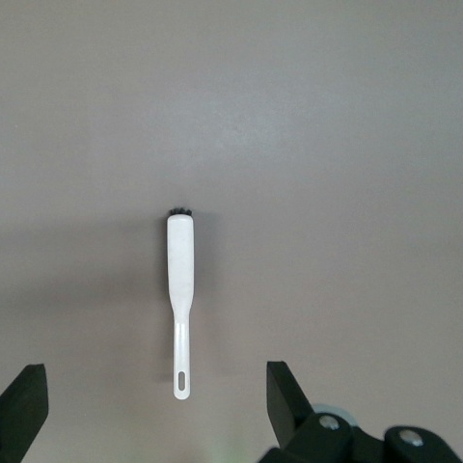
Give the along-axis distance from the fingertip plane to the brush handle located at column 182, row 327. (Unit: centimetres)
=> Still 38.8 centimetres.
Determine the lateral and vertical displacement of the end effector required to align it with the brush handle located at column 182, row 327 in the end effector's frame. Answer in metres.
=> The in-plane displacement from the gripper axis to the brush handle located at column 182, row 327 amounts to 0.016 metres to the right and 0.129 metres down.
